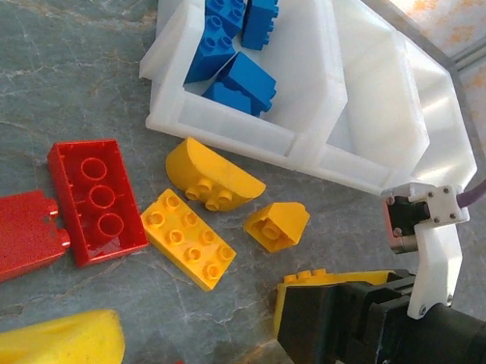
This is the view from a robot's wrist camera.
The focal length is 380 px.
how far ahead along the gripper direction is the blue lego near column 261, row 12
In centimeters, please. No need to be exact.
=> About 28 centimeters along the axis.
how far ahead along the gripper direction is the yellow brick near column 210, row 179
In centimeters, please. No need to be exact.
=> About 15 centimeters along the axis.
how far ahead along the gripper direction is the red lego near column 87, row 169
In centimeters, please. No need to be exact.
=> About 12 centimeters along the axis.
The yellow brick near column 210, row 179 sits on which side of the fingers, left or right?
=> It's left for the yellow brick near column 210, row 179.
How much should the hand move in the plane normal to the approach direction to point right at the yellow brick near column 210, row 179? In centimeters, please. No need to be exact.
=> Go 6 centimeters left and 3 centimeters down.
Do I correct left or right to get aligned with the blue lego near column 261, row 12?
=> Left, that's it.
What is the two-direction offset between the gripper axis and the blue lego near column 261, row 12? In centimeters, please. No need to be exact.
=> Go 4 centimeters left and 7 centimeters up.
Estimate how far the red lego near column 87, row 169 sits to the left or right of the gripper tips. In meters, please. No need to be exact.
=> It's 0.12 meters left.
